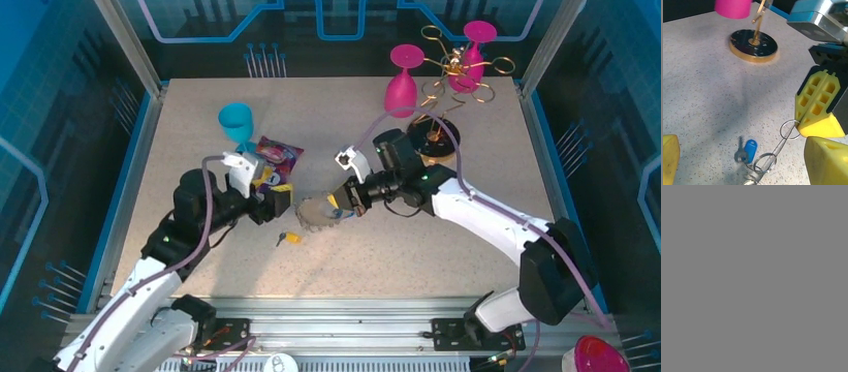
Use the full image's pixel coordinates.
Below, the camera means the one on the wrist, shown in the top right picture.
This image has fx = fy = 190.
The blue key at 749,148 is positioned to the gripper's right.
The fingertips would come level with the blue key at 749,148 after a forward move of 18 cm.
